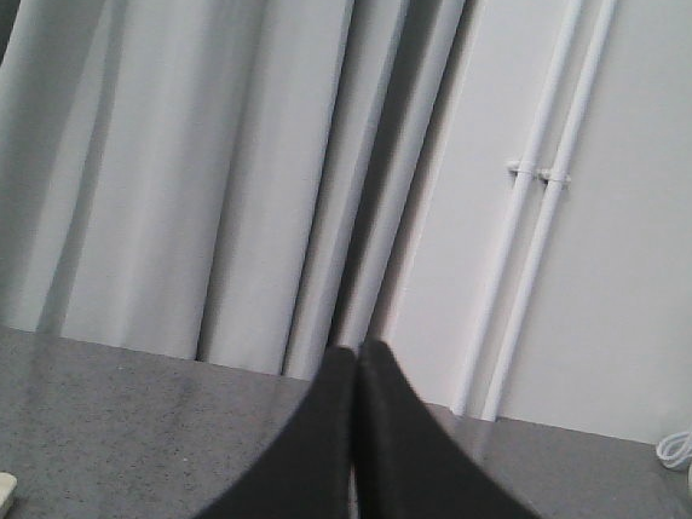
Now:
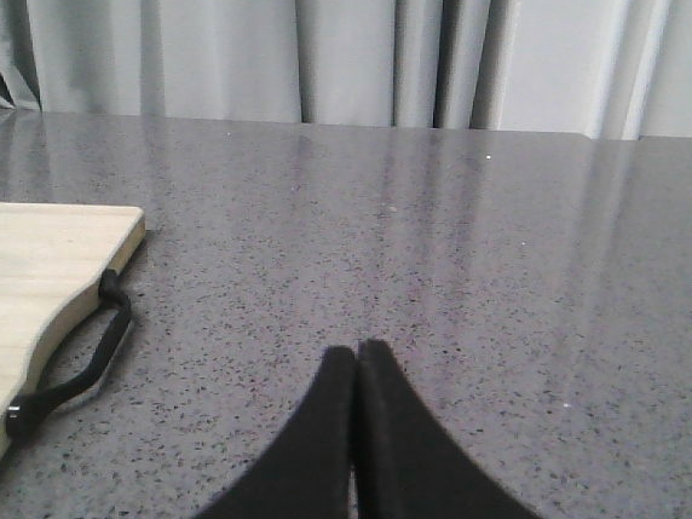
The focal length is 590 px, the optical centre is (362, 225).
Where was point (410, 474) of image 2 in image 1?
on the gripper
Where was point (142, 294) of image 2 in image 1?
out of view
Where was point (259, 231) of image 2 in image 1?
[126, 509]
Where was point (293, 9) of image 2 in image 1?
[210, 260]
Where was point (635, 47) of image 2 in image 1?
[496, 341]
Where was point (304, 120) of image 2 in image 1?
[198, 357]
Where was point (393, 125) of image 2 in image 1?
[282, 374]
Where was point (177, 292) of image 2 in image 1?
out of view
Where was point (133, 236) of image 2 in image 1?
[1, 512]
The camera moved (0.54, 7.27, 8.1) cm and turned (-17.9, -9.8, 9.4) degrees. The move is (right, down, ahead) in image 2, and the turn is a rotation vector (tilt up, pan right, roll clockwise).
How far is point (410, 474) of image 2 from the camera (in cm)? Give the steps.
Match in image 1: it moves with the camera, so can't triangulate
Depth: about 7.2 cm
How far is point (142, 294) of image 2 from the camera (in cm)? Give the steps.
Match in image 1: out of view, so can't triangulate
Depth: about 31.9 cm
